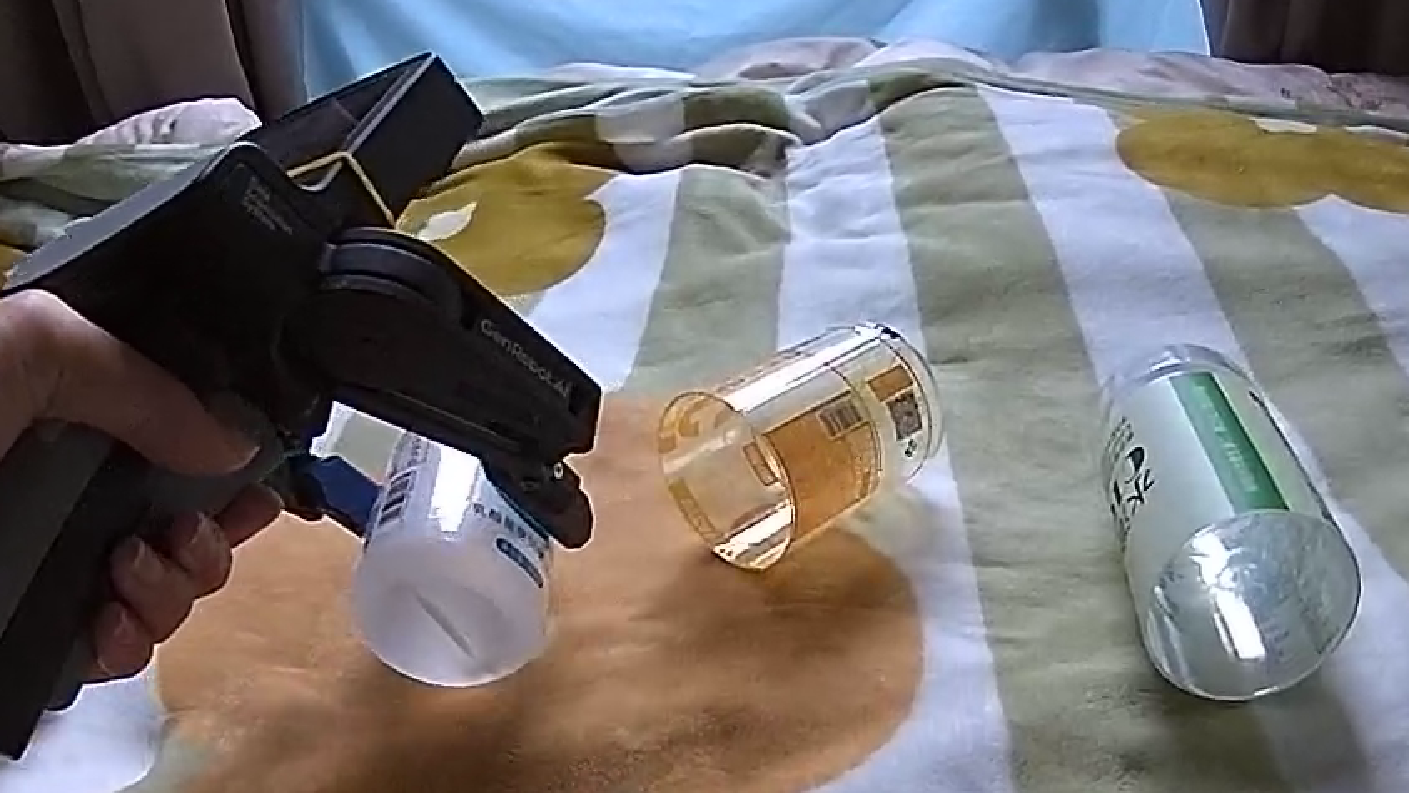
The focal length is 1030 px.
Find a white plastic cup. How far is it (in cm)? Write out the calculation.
Location: (451, 571)
Endpoints: (366, 542), (546, 601)
Size in the image = √((546 - 366)² + (601 - 542)²) = 189 px
True size ≈ 5.6 cm
Distance = focal length × true size / size in the image = 1030 × 5.6 / 189 = 30.5 cm
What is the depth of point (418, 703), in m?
0.318
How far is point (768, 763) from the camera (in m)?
0.275
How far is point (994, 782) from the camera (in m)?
0.254
